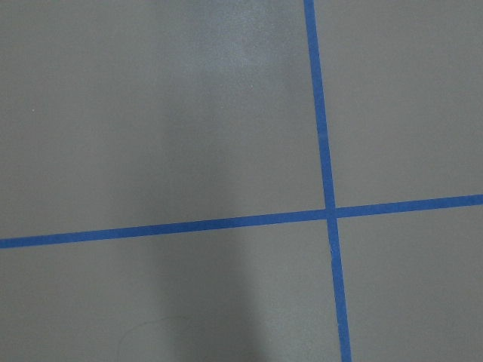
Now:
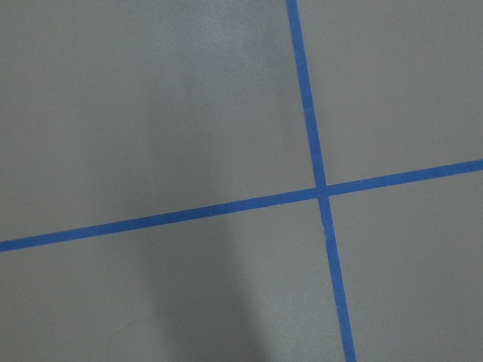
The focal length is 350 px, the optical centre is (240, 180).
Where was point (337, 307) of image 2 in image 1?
[338, 324]
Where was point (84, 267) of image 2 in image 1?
[100, 268]
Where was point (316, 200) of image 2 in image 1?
[325, 221]
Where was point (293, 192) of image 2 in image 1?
[304, 212]
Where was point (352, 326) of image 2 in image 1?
[352, 343]
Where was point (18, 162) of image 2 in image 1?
[47, 165]
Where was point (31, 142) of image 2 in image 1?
[60, 148]
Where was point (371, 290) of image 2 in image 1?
[372, 311]
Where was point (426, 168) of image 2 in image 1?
[430, 198]
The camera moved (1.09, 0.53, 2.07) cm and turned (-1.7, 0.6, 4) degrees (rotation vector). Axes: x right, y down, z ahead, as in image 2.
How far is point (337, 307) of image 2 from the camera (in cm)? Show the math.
Same point in image 1: (338, 324)
Lens distortion: small
Without the rotation = (338, 324) rotated by (1.7, -0.6, -4) degrees = (342, 305)
Parallax in x = 342 - 337 = 5 px, too small to triangulate
Depth by eye ~ 32.9 cm
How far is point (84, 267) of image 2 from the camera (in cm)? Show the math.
Same point in image 1: (100, 268)
Lens distortion: small
Without the rotation = (100, 268) rotated by (1.7, -0.6, -4) degrees = (103, 267)
Parallax in x = 103 - 84 = 19 px
Pixels from centre = 103 - 240 = -137 px
Depth = (focal length * move right - pixels from centre * move ahead) / parallax = (350 * 1.09 - (-137) * 2.07) / 19 = (381.5 - (-283.59)) / 19 = 665.09 / 19 = 35.0 cm
